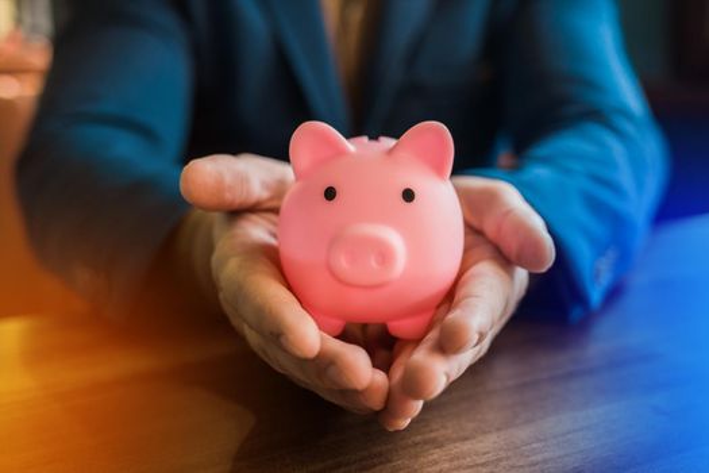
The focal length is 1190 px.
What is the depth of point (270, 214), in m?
0.68
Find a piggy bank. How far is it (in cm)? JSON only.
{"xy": [370, 227], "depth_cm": 55.0}
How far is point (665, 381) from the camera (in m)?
0.68
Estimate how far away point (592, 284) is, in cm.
76.3
